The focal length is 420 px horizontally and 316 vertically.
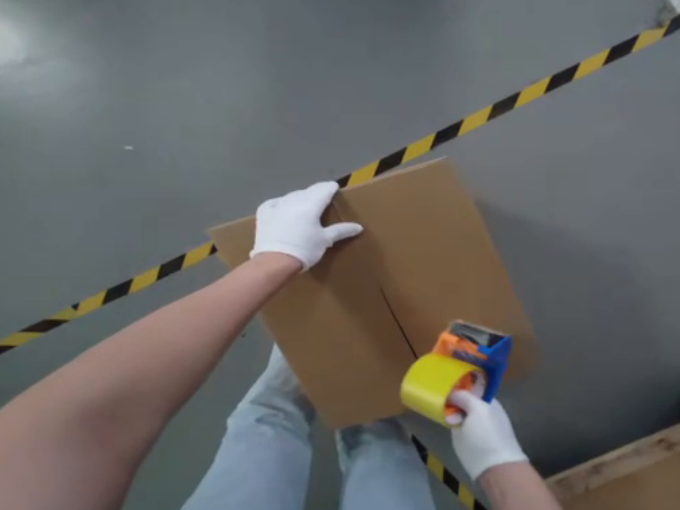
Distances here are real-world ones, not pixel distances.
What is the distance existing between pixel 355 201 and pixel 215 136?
588 mm

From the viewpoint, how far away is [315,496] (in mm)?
633

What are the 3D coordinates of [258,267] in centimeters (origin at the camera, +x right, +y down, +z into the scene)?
(-8.2, 1.6, 45.0)

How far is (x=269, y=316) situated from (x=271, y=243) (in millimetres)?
172

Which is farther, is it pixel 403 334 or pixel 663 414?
pixel 663 414

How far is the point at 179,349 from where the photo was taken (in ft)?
1.138

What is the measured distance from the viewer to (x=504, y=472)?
425 mm

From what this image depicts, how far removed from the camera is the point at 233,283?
0.429 metres

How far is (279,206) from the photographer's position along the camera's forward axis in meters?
0.532

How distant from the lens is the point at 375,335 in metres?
0.594

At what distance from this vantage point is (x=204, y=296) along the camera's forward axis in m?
0.405

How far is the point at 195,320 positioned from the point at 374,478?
1.523 ft

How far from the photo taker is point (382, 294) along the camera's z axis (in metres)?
0.575

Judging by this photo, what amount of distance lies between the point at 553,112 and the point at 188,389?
1.023m

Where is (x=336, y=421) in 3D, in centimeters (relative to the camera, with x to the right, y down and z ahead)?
(-0.3, 33.2, 65.9)

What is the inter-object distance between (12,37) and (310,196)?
901 mm

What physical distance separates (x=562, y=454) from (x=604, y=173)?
1.011m

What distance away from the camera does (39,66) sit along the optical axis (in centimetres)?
93.4

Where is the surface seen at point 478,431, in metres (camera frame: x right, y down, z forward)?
(0.146, 0.245, 0.444)
